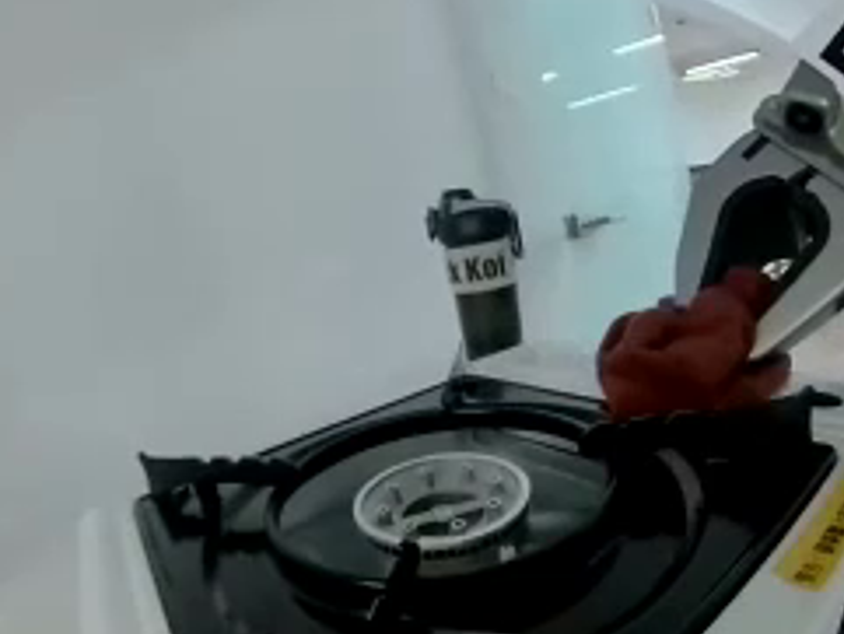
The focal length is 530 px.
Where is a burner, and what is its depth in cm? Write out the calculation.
Position in the image: (446, 502)
Opposite edges: (351, 504), (527, 504)
Span in the image = 527 - 351 = 176 px
Real span: about 6.6 cm
Distance = focal length * real span / span in the image = 530 * 6.6 / 176 = 19.9 cm
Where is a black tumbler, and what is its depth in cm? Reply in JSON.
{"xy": [474, 267], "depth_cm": 57.8}
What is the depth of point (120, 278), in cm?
95.3
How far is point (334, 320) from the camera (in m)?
1.182
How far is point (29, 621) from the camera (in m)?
0.304
